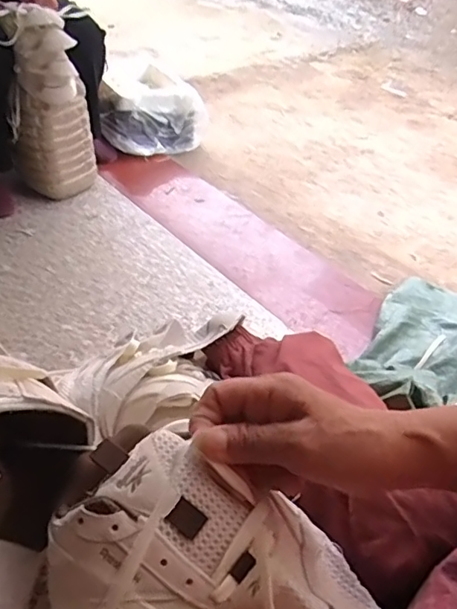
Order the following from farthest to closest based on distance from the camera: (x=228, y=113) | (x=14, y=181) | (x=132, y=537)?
(x=228, y=113), (x=14, y=181), (x=132, y=537)

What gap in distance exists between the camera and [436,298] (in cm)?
120.9

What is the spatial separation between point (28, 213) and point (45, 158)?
14.9 cm

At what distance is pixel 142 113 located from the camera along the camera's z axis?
160.8cm

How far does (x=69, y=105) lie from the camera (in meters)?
1.302

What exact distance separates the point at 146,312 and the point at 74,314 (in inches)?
5.87

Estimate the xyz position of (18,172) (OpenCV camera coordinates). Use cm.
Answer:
(-55.7, -35.3, 143.6)

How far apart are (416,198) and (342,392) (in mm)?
1376

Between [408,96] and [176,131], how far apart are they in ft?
4.505

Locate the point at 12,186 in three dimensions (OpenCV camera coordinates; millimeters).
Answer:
(-586, -321, 1465)

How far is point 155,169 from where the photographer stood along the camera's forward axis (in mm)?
1579

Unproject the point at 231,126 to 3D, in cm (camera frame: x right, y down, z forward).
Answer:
(1.2, -63.4, 190.6)

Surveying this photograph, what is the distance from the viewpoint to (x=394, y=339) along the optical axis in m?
1.064

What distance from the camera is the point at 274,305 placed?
3.923 ft

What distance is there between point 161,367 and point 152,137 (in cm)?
127.4

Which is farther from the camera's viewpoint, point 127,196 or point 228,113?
point 228,113

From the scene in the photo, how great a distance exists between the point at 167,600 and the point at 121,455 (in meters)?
0.082

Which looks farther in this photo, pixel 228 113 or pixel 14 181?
pixel 228 113

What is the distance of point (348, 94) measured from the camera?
2347 millimetres

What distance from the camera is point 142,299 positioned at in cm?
117.4

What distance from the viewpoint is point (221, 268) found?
1282 mm

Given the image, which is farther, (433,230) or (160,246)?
(433,230)

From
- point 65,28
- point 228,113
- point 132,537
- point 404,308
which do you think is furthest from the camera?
point 228,113
